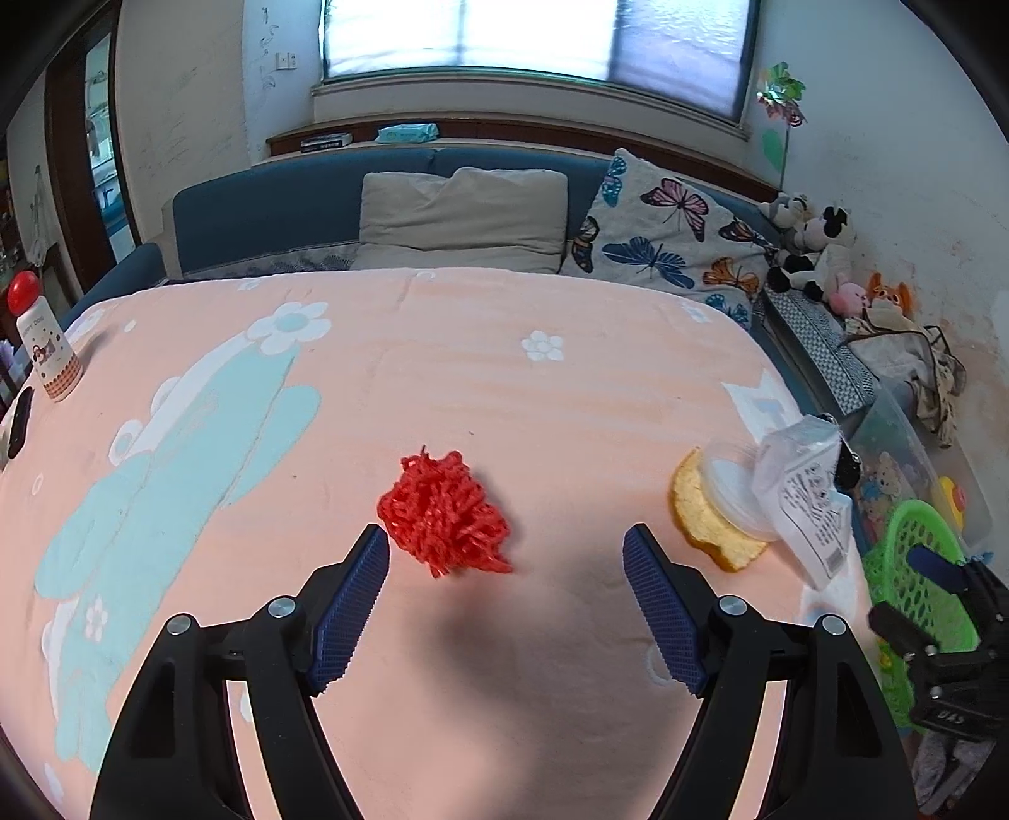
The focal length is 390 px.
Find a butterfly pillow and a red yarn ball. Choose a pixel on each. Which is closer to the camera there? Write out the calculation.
Butterfly pillow: pixel (649, 229), depth: about 88.5 cm
Red yarn ball: pixel (436, 511), depth: about 17.7 cm
Comparison: 17.7 < 88.5
Closer to the camera: red yarn ball
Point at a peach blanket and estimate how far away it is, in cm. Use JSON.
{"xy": [236, 428], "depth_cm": 25.9}
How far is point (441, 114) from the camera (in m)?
1.123
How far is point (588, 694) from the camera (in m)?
0.165
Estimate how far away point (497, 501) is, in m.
0.240
